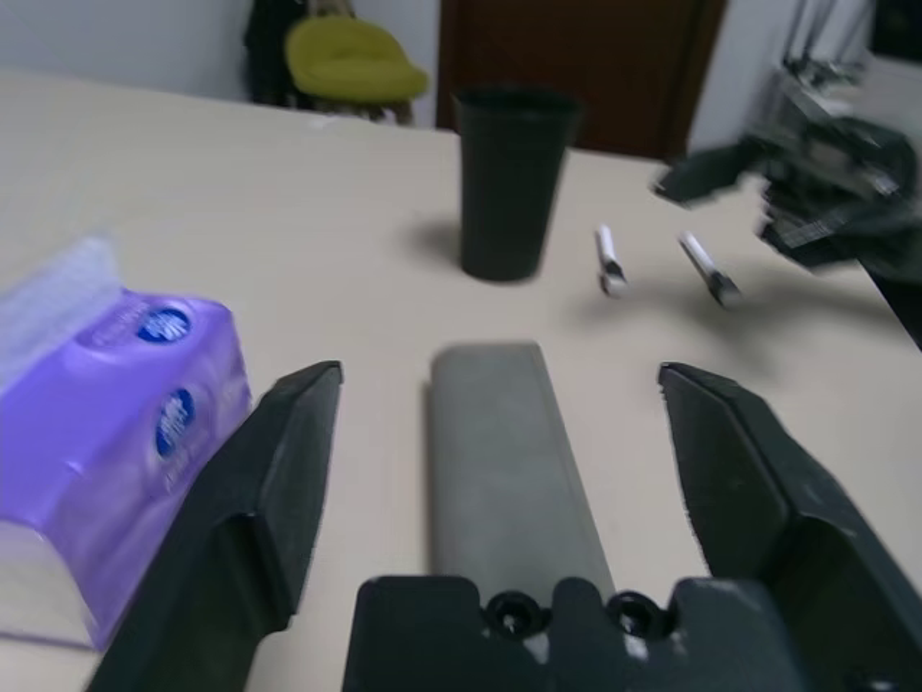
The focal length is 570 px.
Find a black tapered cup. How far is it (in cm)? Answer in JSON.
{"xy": [516, 130], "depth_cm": 32.7}
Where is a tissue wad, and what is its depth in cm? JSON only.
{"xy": [113, 421], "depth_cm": 17.9}
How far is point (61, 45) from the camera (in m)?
1.416
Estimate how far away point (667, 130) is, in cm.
203.7
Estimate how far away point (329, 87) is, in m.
1.492
